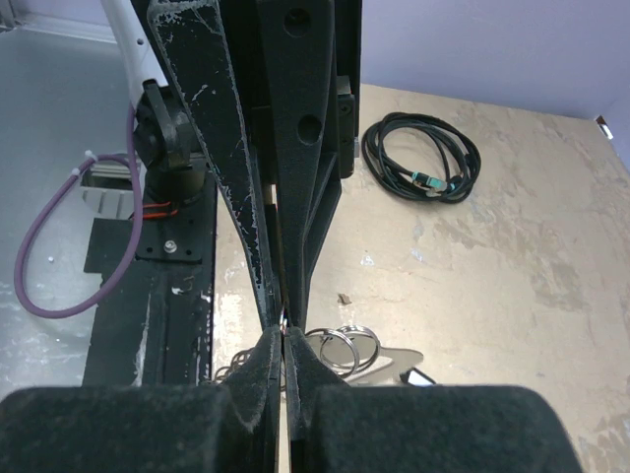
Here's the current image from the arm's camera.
Query: How far back from the lens is the point at (x=611, y=384) (millimeters)?
Result: 519
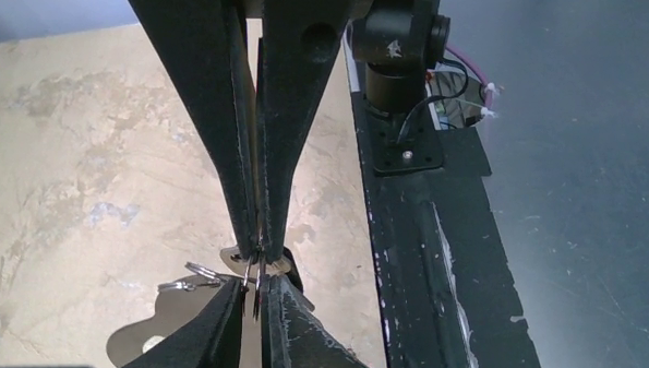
Query: How far back from the lens is the point at (x=379, y=127) (millimeters)?
Result: 519
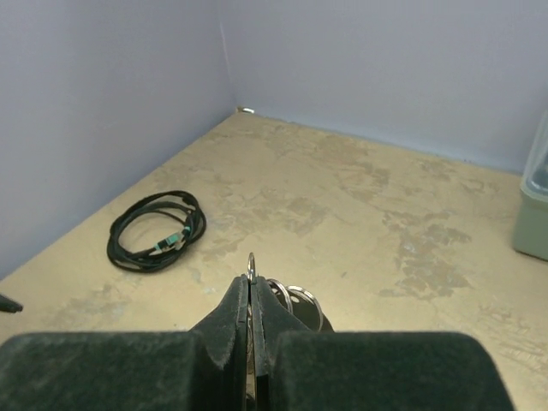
Query: How far back from the lens is the point at (x=370, y=209) (millimeters)?
Result: 622
